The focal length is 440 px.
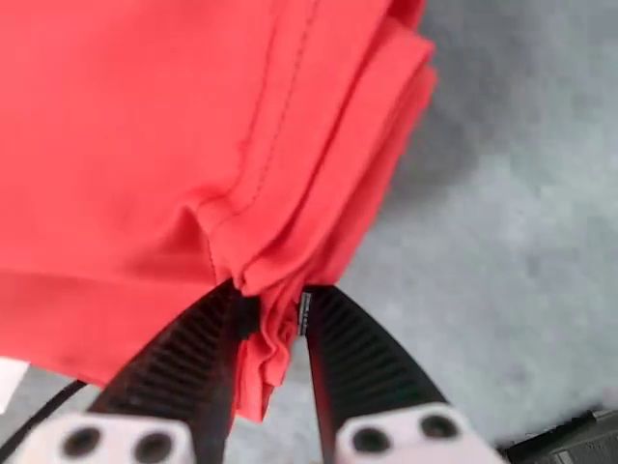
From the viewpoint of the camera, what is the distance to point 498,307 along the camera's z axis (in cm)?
13.7

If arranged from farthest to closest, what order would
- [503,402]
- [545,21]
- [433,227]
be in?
[503,402], [433,227], [545,21]

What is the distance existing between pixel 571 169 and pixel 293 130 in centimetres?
7.4

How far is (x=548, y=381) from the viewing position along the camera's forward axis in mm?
149

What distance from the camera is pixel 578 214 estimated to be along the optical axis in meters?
0.121

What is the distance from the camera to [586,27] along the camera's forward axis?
0.101 m

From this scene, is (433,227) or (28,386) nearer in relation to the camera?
(433,227)

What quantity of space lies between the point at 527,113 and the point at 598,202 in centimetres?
3.3

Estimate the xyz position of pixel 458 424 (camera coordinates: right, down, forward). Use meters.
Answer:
(0.027, 0.035, 0.078)

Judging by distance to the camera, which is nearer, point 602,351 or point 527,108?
point 527,108

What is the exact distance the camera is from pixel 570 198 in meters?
0.119

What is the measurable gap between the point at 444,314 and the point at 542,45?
0.262 feet

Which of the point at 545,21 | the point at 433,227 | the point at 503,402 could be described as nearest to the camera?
the point at 545,21

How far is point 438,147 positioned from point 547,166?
2.9 cm

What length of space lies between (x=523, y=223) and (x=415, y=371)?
0.058 meters

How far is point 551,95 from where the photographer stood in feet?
0.356

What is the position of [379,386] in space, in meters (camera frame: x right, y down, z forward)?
(0.015, 0.032, 0.089)

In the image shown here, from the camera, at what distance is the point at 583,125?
111mm

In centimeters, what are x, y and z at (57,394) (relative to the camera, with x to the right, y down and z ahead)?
(-9.5, 6.5, 17.0)

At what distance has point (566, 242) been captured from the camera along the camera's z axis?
0.409ft

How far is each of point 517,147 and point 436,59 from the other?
0.031 metres

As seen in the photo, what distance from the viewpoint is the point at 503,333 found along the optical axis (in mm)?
141

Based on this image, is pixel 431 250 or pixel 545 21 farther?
pixel 431 250
